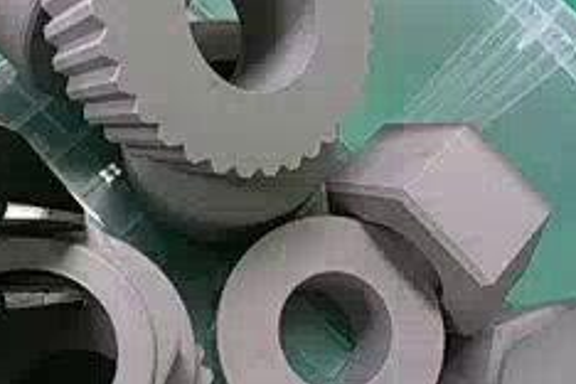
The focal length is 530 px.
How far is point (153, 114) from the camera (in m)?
0.155
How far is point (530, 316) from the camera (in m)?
0.247
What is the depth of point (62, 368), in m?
0.234
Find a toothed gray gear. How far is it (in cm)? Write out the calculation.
Pixel: (249, 121)
Edges: (55, 66), (368, 66)
Size in pixels = 368 - 55 = 313 px
Physical size ≈ 10.9 cm
Depth = focal length × physical size / size in pixels = 530 × 10.9 / 313 = 18.5 cm
